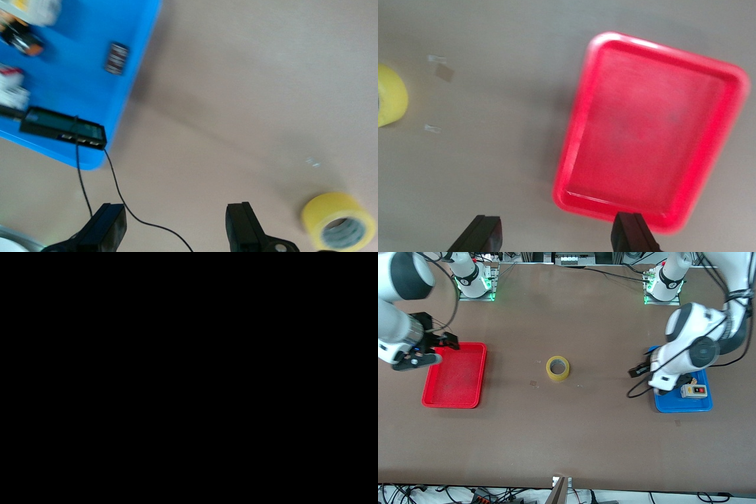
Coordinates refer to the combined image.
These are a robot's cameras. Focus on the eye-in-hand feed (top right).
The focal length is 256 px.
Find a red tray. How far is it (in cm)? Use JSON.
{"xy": [652, 131], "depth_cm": 46.4}
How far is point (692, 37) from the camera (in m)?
0.41
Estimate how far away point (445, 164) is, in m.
0.51
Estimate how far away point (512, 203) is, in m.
0.53
